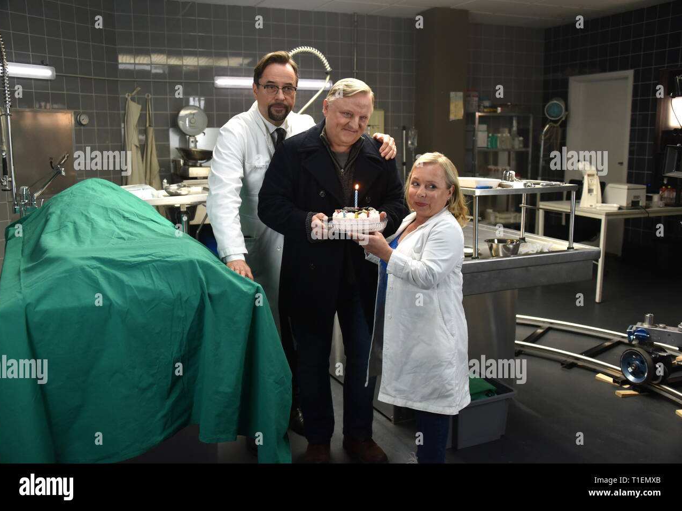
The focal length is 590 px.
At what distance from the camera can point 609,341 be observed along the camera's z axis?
3.78 metres

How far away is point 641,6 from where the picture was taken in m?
6.08

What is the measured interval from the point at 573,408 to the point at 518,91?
17.7 feet

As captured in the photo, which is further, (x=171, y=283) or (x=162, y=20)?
(x=162, y=20)

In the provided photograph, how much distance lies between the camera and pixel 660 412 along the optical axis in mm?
2831

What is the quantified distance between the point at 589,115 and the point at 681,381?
4631mm

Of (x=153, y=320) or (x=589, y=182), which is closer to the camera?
(x=153, y=320)

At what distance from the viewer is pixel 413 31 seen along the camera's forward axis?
22.4ft

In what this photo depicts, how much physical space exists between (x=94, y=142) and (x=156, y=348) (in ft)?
14.4

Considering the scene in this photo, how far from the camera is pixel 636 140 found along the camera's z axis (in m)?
6.31

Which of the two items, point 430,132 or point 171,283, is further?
point 430,132

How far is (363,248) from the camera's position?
2127 millimetres

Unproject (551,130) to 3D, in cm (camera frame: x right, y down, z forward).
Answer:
(255, -152, 711)

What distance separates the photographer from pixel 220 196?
84.8 inches

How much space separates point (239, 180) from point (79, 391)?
1009 mm

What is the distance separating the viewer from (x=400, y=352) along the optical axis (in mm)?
1962

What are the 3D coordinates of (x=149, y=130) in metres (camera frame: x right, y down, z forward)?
(-1.82, -1.19, 5.58)

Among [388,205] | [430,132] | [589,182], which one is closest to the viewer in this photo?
[388,205]

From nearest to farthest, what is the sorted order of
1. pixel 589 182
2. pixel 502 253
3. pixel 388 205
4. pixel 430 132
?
pixel 388 205
pixel 502 253
pixel 589 182
pixel 430 132

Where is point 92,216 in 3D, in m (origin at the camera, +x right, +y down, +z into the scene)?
(-0.91, -0.14, 2.15)

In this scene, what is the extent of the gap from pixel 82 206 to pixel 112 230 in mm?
300

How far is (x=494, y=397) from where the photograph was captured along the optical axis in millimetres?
2448

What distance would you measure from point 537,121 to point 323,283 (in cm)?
623
